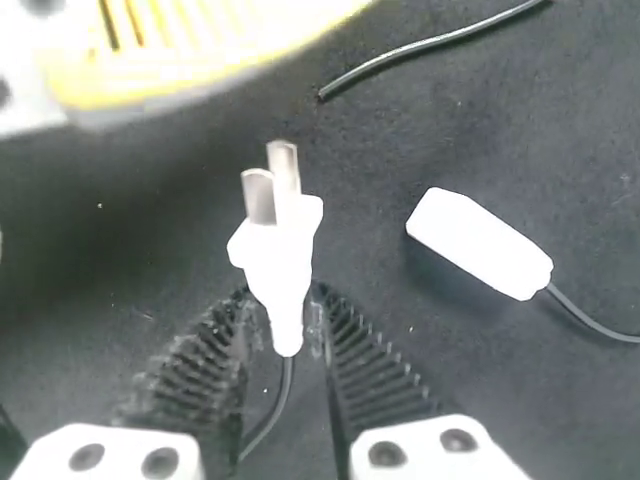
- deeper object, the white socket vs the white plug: The white socket
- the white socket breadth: 2.1 centimetres
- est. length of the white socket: 5.4 centimetres
